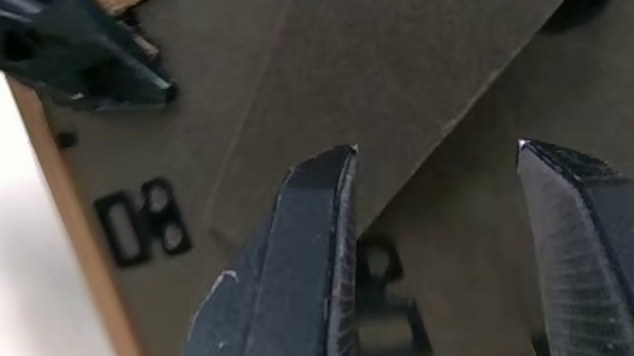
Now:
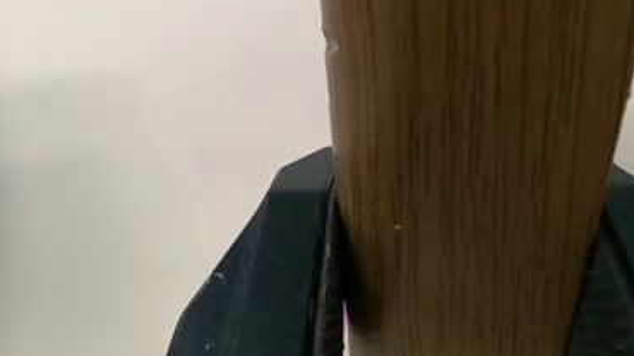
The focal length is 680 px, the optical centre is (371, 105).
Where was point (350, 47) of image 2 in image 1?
moved
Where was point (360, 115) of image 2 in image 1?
moved
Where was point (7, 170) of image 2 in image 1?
out of view
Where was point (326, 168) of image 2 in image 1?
on the gripper
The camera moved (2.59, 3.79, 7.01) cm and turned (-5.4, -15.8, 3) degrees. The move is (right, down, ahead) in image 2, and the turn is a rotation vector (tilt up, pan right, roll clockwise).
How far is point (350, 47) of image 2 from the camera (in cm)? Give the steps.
Match in image 1: it moved, so can't triangulate
Depth by eye ~ 6.2 cm
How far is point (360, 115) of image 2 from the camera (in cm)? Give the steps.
Match in image 1: it moved, so can't triangulate
Depth by eye ~ 6.4 cm
